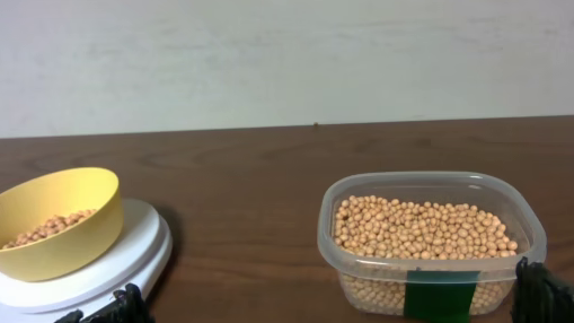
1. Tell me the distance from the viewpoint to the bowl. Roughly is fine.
It's about 35 centimetres away.
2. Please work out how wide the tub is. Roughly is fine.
The tub: about 15 centimetres.
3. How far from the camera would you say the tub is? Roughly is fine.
Around 28 centimetres.
